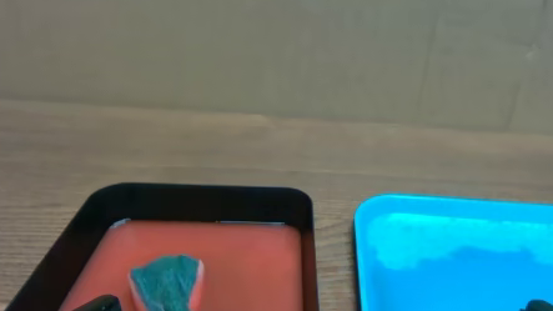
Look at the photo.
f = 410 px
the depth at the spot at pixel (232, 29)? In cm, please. 58
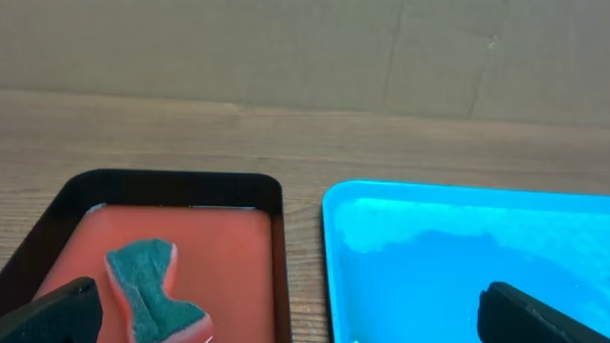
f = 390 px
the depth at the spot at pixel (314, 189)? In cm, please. 42
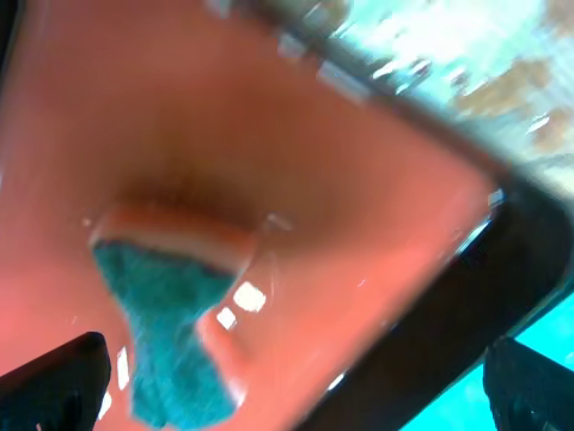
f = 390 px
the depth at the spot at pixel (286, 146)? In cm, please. 14
